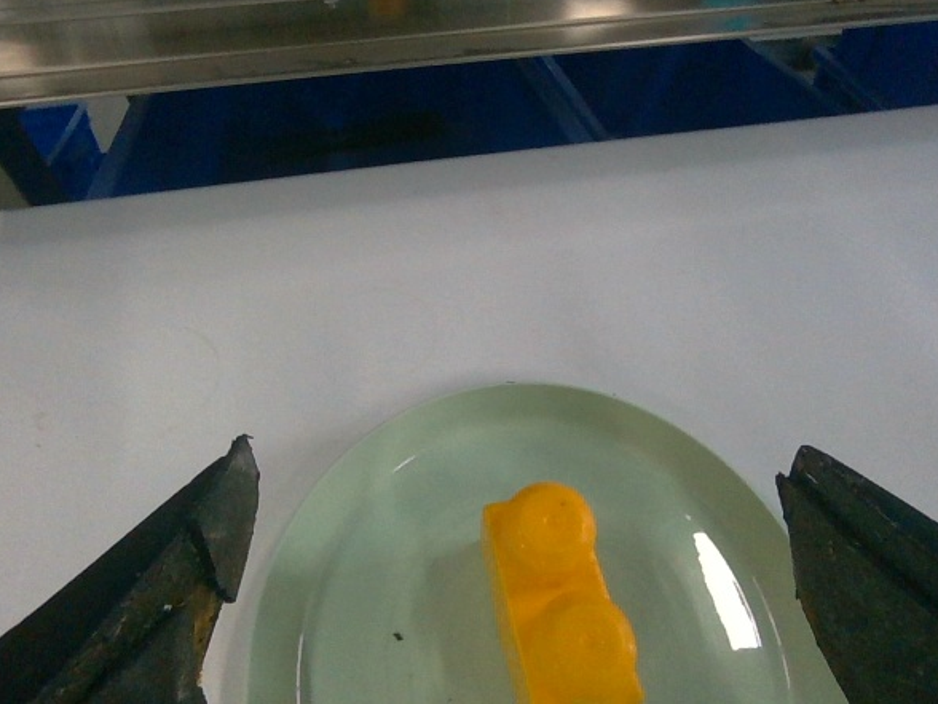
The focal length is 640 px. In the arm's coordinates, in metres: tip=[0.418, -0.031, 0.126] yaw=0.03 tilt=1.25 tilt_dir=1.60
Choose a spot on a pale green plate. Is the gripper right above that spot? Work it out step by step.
Pale green plate: at (366, 578)
Going straight down, the gripper lands at: (495, 654)
Gap right in the image: about -0.042 m
Gap up in the image: about 0.032 m
Image right, in the arm's axes = (cos(yaw), sin(yaw)) = (cos(0.03), sin(0.03)) = (1.000, 0.030)
Image up, in the arm's axes = (-sin(yaw), cos(yaw)) = (-0.030, 1.000)
Move = gap right * image right + gap up * image up = -0.042 * (1.000, 0.030) + 0.032 * (-0.030, 1.000) = (-0.043, 0.031) m
Target = tip + move = (0.418, -0.031) + (-0.043, 0.031) = (0.375, 0.000) m
Length of the move = sqrt((-0.043)^2 + 0.031^2) = 0.053 m
Lined up (within 0.02 m)? 0.053 >= 0.02, so no
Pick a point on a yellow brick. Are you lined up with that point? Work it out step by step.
Yellow brick: at (560, 609)
Going straight down, the gripper lands at: (495, 654)
Gap right in the image: about 0.016 m
Gap up in the image: about 0.007 m
Image right, in the arm's axes = (cos(yaw), sin(yaw)) = (cos(0.03), sin(0.03)) = (1.000, 0.030)
Image up, in the arm's axes = (-sin(yaw), cos(yaw)) = (-0.030, 1.000)
Move = gap right * image right + gap up * image up = 0.016 * (1.000, 0.030) + 0.007 * (-0.030, 1.000) = (0.016, 0.007) m
Target = tip + move = (0.418, -0.031) + (0.016, 0.007) = (0.434, -0.024) m
Length of the move = sqrt(0.016^2 + 0.007^2) = 0.017 m
Lined up (within 0.02 m)? 0.017 < 0.02, so yes
